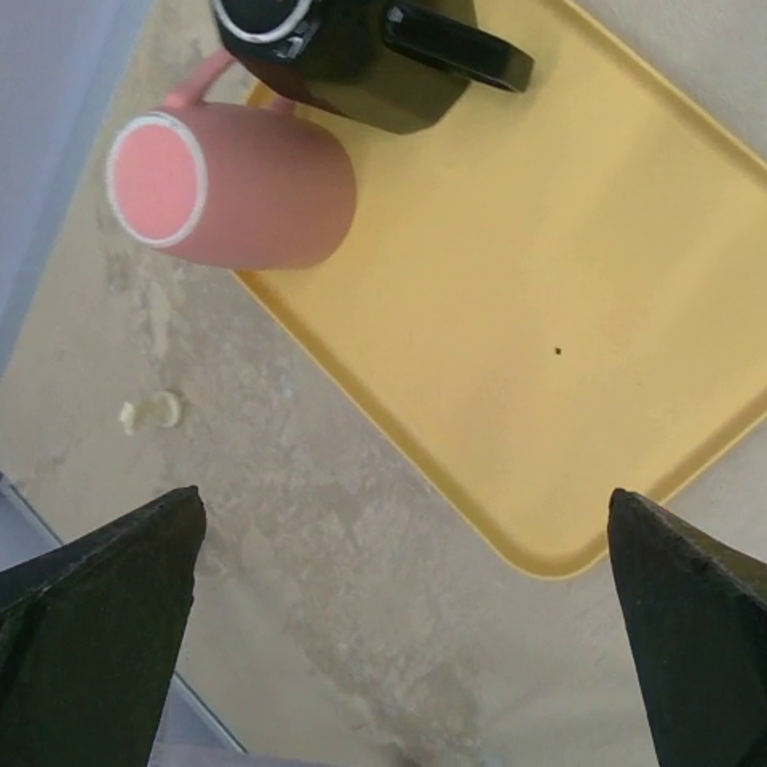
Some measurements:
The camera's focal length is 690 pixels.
With 12 o'clock as straight ahead, which is closer to the direction of the pink mug for a viewer at the camera looking where it looks: 3 o'clock or 9 o'clock? Return JSON. Answer: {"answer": "9 o'clock"}
Suppose the photo is turned upside down. Does the black handle end up nearer the bottom than the pink mug? Return JSON. Answer: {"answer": "yes"}
In a swap of the black handle and the pink mug, is the pink mug's trip across the image toward the right or left? Return JSON. Answer: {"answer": "right"}
